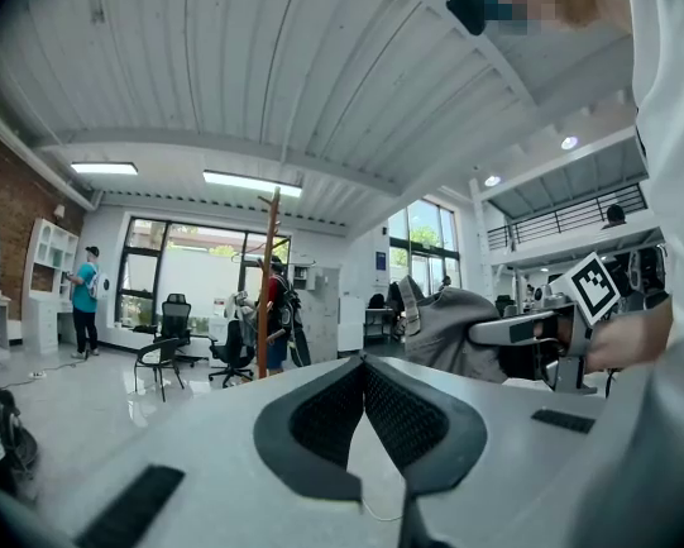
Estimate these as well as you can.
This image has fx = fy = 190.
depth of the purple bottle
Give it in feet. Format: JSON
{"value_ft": null}
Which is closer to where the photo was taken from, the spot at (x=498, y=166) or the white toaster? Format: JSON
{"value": null}
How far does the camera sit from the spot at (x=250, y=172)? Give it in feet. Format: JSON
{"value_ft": 7.8}
